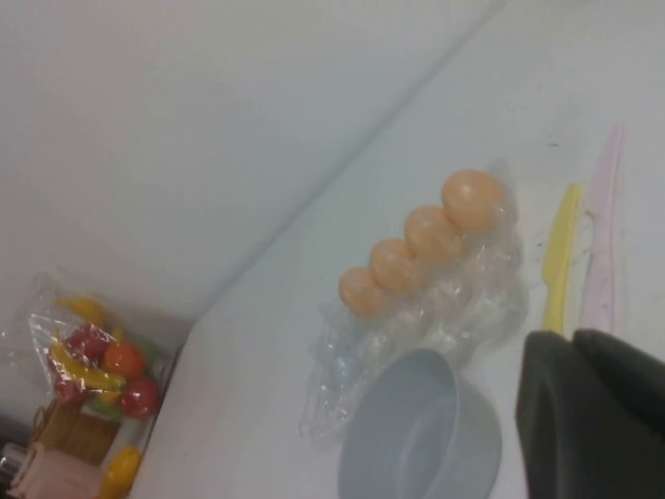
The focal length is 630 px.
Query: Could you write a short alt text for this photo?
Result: A tilted view of a white table with food items and kitchenware, and a bag of colourful fruit in the background.
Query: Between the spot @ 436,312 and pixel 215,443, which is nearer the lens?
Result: The spot @ 436,312
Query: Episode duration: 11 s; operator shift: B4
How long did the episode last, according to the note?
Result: The episode lasted 11 s.
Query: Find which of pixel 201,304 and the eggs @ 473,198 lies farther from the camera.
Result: Pixel 201,304
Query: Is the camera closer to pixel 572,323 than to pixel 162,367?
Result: Yep
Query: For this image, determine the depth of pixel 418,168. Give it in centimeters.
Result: 70.4 centimetres
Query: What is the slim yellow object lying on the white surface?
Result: A plastic knife
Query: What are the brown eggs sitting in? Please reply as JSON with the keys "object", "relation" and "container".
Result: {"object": "brown eggs", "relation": "in", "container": "clear plastic egg carton"}
